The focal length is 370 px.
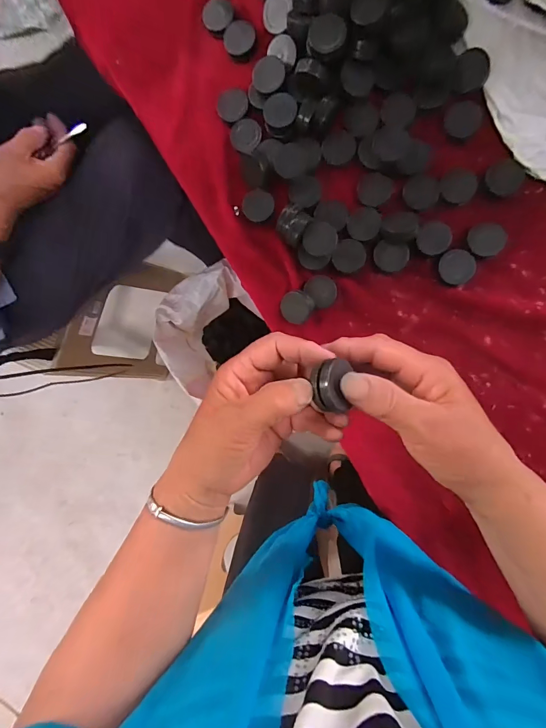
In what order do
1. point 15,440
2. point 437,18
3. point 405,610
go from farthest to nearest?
point 15,440 → point 437,18 → point 405,610

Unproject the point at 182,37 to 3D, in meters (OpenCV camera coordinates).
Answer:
(-0.096, -0.347, 0.393)

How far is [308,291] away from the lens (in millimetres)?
376

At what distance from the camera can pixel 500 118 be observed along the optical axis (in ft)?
1.115

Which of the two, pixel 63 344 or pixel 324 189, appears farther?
pixel 63 344

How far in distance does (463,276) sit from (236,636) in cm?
35.7

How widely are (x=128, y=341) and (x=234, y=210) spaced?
0.980 metres

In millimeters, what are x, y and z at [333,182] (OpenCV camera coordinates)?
(60, -180, 367)

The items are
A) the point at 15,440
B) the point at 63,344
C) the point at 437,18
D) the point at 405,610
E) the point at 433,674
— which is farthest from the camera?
the point at 15,440

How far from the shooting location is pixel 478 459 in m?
0.216

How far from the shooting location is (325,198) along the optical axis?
1.211 ft

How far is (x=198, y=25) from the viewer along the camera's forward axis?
15.26 inches

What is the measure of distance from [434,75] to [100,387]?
1.254 meters

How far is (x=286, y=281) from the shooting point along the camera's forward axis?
15.23 inches

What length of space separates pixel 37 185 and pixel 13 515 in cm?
135.6

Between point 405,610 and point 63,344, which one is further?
point 63,344

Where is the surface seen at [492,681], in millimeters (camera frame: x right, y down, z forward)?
(116, 167, 194)

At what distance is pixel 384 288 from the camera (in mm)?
372

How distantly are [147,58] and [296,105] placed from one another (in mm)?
186

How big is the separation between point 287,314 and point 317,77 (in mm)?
217

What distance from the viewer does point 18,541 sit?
4.445 ft

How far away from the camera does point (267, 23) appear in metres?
0.363

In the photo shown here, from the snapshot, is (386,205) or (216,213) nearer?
(386,205)
